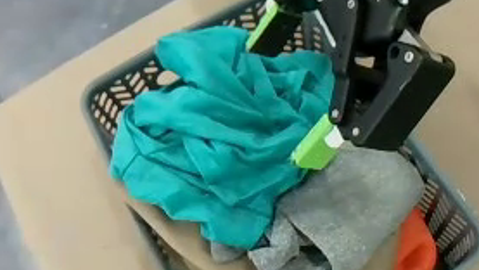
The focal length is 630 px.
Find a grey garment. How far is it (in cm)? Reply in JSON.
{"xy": [329, 224], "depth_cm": 41.5}
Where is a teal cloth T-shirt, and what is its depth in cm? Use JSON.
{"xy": [203, 146], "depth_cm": 39.9}
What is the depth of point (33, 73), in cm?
171.2
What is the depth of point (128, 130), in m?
0.428
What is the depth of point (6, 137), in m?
0.649
